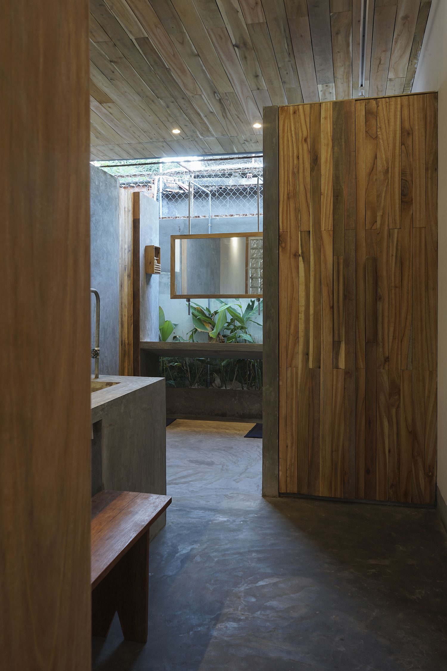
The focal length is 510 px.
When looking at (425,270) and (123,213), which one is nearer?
(425,270)

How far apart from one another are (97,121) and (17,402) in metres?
4.26

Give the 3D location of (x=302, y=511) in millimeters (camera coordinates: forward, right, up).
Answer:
(2963, 460, -1029)

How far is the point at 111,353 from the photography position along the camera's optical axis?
5121 mm

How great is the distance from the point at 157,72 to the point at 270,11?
97 cm

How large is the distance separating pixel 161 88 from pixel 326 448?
9.14 feet

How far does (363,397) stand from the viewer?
10.1 feet

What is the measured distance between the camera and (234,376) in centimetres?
575

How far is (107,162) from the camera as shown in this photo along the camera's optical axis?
20.1ft

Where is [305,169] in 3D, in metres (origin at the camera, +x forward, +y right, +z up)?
(3.11, 0.50, 1.02)

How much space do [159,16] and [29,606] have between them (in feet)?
10.3

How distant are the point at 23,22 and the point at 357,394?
2.83m

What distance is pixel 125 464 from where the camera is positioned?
92.1 inches

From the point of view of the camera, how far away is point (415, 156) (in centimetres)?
296

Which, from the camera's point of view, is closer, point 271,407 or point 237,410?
point 271,407

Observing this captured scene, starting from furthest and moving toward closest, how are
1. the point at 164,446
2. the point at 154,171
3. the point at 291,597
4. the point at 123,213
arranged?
1. the point at 154,171
2. the point at 123,213
3. the point at 164,446
4. the point at 291,597

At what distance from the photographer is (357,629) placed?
1.84 meters

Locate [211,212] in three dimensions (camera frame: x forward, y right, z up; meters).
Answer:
(6.02, -0.14, 1.46)

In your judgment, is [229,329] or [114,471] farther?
[229,329]

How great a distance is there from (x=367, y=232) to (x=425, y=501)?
163 cm

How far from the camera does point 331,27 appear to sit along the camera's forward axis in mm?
2998

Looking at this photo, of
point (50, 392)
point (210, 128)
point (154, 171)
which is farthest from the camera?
point (154, 171)

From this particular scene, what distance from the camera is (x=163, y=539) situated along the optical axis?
2.60m
